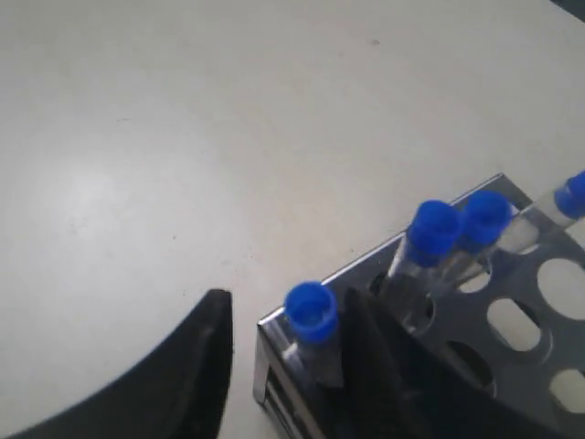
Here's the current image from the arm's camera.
Say the depth of the point at (382, 170). Measure in centimeters.
Answer:
28.8
Camera-to-point at (291, 91) range? Measure in centimeters.
Answer:
32.3
Can you measure the point at (382, 170) to the point at (151, 37)? Measure in centimeters.
Answer:
20.3
How far is the point at (219, 57) from me, looking through this camera? Measure in centimeters.
Answer:
33.8
How far away from the viewer does the point at (151, 37) sit? Measure in centimeters.
Answer:
34.3
Okay, how far behind the point at (366, 223) does the point at (308, 105) sit? Measure in centimeters.
Answer:
5.4
Not the pixel distance, the real one: how far is the point at (552, 105) from the point at (291, 91)? Measure in centimeters.
Answer:
19.7
What is the distance between the point at (308, 105) and the point at (366, 223), measured point to point? Measure in centimeters.
Answer:
10.2
